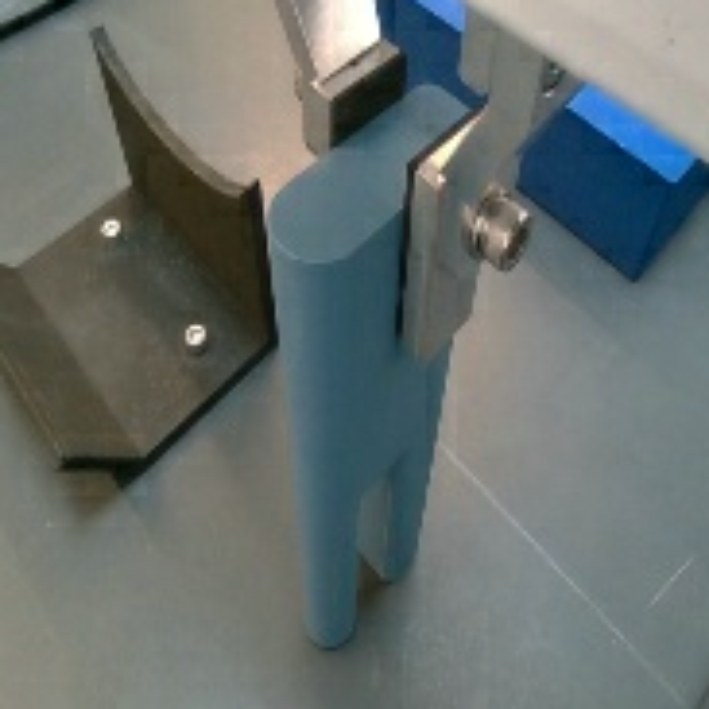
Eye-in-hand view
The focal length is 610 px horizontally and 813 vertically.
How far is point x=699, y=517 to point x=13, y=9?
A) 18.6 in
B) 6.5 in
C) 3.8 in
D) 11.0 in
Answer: A
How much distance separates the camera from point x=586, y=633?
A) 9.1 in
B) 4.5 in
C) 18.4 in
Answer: A
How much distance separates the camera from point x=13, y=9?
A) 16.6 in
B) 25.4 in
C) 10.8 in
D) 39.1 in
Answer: A
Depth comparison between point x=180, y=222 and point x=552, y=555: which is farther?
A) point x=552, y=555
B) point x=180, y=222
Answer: B
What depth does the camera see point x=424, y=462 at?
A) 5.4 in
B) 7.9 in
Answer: B
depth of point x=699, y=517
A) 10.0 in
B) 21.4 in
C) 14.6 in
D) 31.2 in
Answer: A
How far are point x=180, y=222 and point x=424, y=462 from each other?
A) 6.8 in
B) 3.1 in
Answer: A
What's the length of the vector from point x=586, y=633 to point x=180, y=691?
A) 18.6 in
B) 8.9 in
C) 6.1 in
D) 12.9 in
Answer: C
